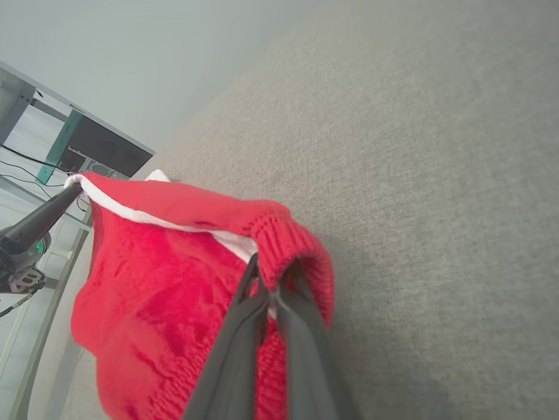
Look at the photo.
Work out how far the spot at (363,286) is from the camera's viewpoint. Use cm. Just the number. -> 12.0
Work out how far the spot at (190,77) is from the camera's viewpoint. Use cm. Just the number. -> 62.2
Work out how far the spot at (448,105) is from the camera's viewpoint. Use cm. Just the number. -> 13.0
